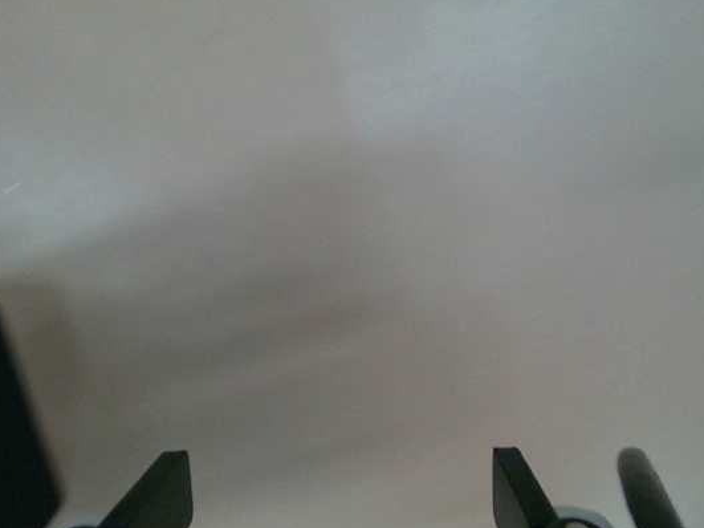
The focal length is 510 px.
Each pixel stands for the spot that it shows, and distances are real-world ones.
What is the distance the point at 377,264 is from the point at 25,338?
0.334m

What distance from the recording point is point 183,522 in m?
0.147

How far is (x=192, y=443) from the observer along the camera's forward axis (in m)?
0.504

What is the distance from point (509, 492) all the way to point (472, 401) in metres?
0.360

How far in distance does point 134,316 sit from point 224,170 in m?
0.160

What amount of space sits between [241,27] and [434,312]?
278 millimetres

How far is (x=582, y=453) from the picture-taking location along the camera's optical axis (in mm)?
476

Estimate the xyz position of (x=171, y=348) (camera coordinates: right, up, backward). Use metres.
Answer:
(-0.165, -0.077, -0.477)

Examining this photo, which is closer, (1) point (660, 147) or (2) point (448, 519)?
(1) point (660, 147)

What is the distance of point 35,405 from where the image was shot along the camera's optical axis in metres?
0.503

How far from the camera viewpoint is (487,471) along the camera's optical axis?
48.7 cm

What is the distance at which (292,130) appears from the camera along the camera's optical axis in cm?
41.6

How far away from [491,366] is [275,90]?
0.300 m

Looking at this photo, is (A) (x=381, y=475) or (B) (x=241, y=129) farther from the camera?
(A) (x=381, y=475)

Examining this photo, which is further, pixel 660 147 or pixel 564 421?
pixel 564 421

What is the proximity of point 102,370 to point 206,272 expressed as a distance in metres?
0.145

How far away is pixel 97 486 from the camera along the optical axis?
0.527 metres

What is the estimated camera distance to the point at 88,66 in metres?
0.415

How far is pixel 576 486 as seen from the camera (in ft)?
1.596

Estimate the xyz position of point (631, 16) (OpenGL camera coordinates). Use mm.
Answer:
(209, 185, -373)

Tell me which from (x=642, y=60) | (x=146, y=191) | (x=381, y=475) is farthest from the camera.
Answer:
(x=381, y=475)

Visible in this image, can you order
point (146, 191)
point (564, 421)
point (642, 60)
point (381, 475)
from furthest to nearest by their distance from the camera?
point (381, 475)
point (564, 421)
point (146, 191)
point (642, 60)

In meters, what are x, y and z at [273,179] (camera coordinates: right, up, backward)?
(-0.064, 0.069, -0.428)
